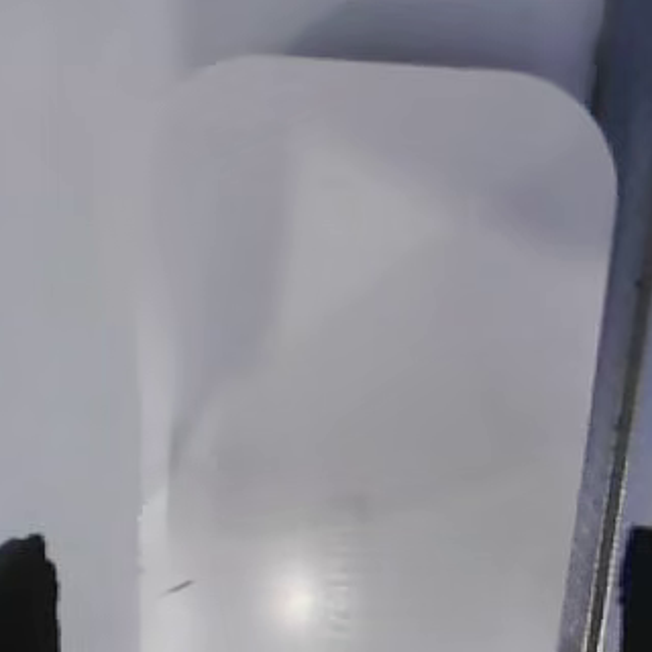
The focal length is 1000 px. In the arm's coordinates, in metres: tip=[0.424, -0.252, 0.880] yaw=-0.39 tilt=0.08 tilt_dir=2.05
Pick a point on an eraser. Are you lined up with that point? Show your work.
Eraser: at (367, 467)
Going straight down, the gripper lands at: (338, 520)
Offset right in the picture: about 0.004 m
Offset up in the picture: about 0.008 m
Picture right, in the arm's axes = (cos(yaw), sin(yaw)) = (cos(-0.39), sin(-0.39)) = (0.925, -0.380)
Picture up, in the arm's axes = (-sin(yaw), cos(yaw)) = (0.380, 0.925)
Move = offset right * picture right + offset up * picture up = 0.004 * (0.925, -0.380) + 0.008 * (0.380, 0.925) = (0.007, 0.006) m
Target = tip + move = (0.424, -0.252) + (0.007, 0.006) = (0.431, -0.246) m
Length of the move = sqrt(0.007^2 + 0.006^2) = 0.009 m
Lined up (within 0.02 m)? 0.009 < 0.02, so yes
